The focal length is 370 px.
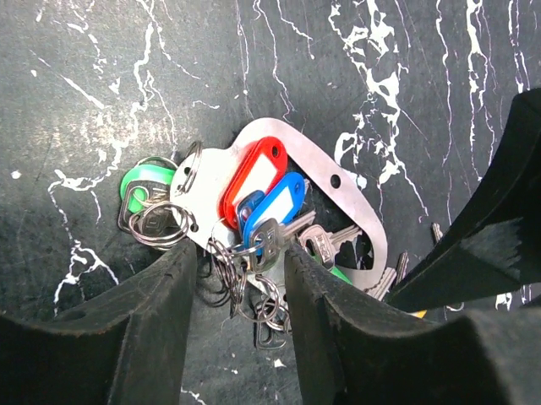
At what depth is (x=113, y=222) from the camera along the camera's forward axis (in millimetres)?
148

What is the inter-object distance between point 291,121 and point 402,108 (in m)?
0.09

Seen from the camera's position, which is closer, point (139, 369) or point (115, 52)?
point (139, 369)

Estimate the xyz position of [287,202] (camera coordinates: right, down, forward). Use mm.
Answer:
(8, 0, 178)

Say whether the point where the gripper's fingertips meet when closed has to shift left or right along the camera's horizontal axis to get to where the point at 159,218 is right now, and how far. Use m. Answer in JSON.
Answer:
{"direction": "left", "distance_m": 0.036}

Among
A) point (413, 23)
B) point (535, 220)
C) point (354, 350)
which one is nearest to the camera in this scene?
point (354, 350)

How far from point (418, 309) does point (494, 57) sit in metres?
0.21

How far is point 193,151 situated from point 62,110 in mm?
54

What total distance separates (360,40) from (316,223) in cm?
11.1

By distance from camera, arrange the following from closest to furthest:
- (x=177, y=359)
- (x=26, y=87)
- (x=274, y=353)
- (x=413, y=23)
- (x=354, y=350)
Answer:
(x=354, y=350)
(x=177, y=359)
(x=26, y=87)
(x=274, y=353)
(x=413, y=23)

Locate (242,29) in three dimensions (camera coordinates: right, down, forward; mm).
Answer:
(-14, -85, 178)

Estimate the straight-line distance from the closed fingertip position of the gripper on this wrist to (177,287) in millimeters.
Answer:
45

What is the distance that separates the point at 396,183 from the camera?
0.24m

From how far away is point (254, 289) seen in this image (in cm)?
18.3

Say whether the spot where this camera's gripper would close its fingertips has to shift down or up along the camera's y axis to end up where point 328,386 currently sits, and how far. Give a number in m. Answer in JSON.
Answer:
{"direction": "down", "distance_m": 0.017}

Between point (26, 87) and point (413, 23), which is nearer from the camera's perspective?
point (26, 87)

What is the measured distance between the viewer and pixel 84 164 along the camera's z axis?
0.14 m

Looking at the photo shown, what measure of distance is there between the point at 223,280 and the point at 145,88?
93mm

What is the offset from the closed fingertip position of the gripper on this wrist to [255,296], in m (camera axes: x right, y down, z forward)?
(0.005, 0.028, 0.036)

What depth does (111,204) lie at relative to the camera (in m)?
0.15

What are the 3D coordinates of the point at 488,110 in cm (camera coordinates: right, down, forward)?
(16.4, -7.0, 28.7)

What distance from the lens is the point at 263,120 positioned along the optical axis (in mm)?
181

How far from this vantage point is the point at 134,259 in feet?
0.50

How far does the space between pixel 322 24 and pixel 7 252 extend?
0.616 feet

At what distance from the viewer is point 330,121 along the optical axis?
0.21 meters

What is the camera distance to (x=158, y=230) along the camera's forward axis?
0.16 meters
